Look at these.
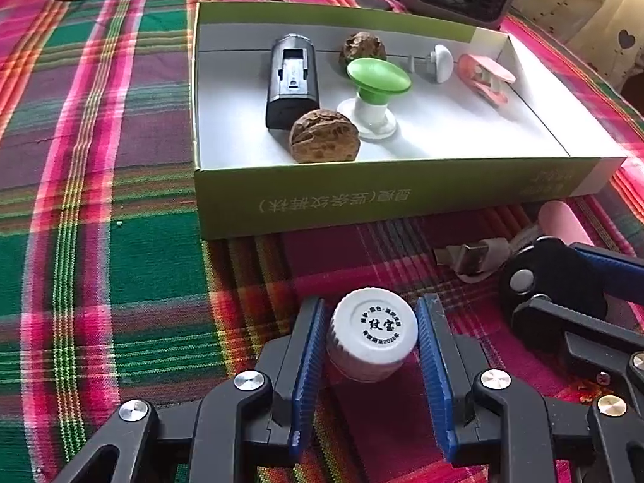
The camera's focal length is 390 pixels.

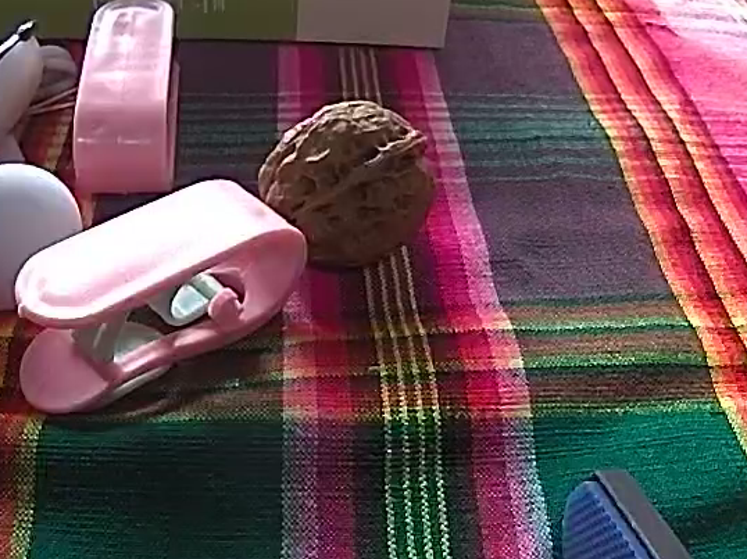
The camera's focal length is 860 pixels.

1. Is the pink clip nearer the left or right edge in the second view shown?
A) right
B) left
B
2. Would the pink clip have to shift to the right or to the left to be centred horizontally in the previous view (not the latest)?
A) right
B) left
B
